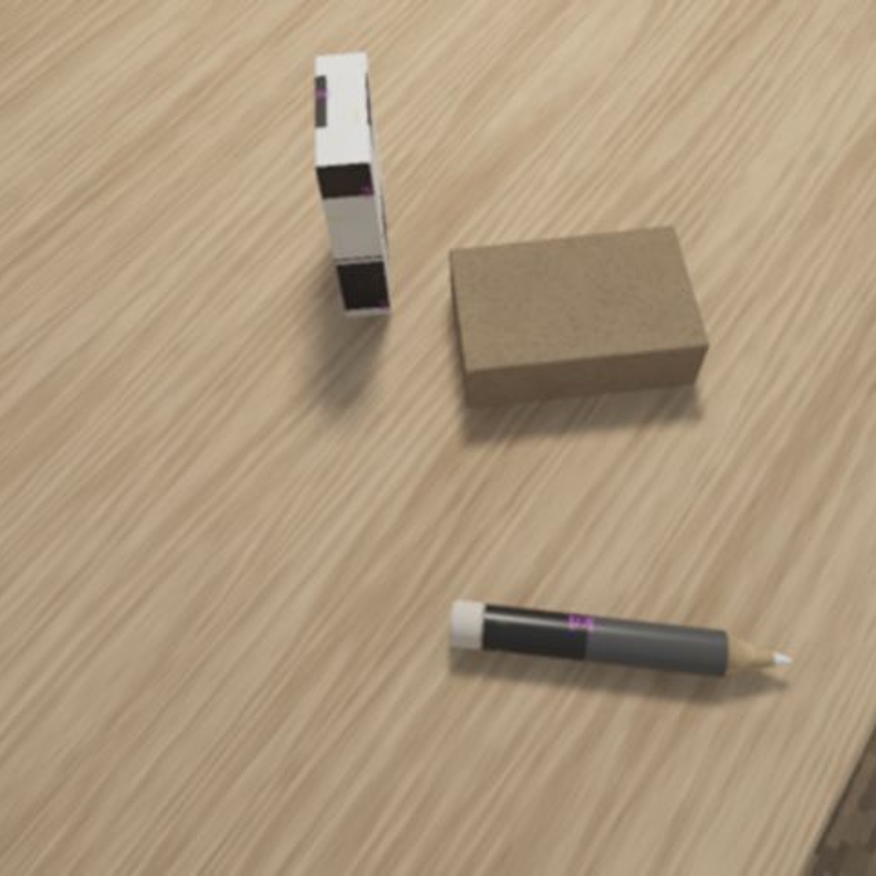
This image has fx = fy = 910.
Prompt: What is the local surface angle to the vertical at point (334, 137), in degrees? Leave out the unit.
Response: 90

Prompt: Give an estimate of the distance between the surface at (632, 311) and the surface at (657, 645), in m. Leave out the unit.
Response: 0.135

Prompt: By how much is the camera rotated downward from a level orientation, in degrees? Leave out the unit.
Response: 61

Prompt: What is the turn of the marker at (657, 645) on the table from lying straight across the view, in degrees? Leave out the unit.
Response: 7

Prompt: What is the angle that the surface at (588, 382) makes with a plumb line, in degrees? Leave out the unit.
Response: 0

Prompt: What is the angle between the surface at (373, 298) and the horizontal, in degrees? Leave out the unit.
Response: 90

